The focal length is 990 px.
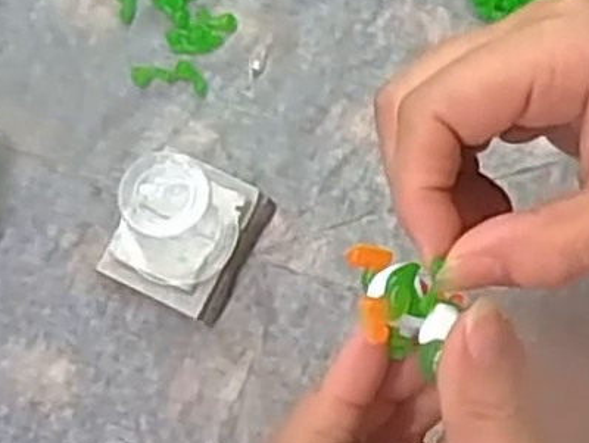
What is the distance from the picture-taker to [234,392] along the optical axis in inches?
12.73

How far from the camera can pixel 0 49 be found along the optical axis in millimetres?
366

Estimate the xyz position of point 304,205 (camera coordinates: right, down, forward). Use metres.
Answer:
(0.003, -0.005, 0.344)

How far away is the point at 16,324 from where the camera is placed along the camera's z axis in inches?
13.06

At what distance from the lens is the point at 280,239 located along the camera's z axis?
1.118ft

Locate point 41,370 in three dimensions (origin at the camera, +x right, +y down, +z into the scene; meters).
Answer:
(-0.084, 0.049, 0.327)

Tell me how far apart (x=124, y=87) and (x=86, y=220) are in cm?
5.1

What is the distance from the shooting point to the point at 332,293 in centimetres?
33.4

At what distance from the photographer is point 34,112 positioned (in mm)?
357

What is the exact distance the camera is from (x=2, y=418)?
1.056ft

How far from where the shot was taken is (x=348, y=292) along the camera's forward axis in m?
0.333

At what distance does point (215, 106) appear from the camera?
0.356 meters

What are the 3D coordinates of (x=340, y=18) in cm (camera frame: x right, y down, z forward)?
(1.7, -7.4, 36.7)
